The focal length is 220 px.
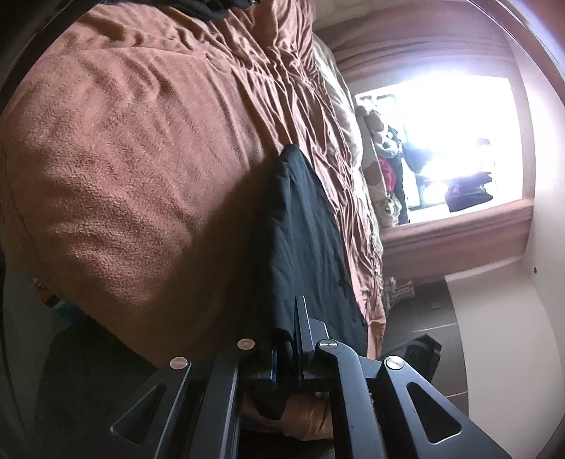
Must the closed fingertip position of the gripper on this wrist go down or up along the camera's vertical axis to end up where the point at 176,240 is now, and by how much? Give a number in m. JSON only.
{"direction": "up", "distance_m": 0.036}

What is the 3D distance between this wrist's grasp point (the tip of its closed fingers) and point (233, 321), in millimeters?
56

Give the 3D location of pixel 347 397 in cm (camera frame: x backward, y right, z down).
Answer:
(-5.1, 1.9, 4.6)

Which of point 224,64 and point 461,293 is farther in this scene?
point 461,293

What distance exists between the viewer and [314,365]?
0.243ft

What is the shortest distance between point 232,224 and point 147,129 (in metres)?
0.109

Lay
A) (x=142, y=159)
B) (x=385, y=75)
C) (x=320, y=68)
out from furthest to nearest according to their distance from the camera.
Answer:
(x=385, y=75) > (x=320, y=68) > (x=142, y=159)

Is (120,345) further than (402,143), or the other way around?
(402,143)

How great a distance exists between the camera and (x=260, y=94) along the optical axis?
11.76 inches

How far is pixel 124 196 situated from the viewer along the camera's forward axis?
9.6cm

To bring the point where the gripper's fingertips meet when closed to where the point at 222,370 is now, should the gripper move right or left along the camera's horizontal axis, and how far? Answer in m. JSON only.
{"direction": "left", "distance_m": 0.021}

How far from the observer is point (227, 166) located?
0.200m

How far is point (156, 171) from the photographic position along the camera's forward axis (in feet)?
0.394

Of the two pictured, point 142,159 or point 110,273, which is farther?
point 142,159

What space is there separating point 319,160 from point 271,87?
0.775 feet

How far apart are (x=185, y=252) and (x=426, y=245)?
79.84 inches

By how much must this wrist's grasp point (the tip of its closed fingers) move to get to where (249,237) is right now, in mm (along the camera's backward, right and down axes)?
(-72, -33, -39)

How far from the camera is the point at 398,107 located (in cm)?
172.9

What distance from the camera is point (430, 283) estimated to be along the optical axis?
189.4 cm

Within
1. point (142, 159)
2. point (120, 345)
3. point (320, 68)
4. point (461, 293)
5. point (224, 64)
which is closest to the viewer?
point (120, 345)

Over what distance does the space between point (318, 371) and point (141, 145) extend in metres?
0.161

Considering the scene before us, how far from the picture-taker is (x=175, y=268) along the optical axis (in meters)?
0.123

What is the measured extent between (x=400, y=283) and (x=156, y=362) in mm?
2223

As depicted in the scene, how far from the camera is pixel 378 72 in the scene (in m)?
1.114

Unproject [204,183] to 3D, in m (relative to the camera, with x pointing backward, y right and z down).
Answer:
(-0.165, -0.065, -0.049)

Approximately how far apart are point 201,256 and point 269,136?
0.212 metres

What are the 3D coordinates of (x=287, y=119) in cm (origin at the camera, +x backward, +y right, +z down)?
(-40.1, 0.6, -25.5)
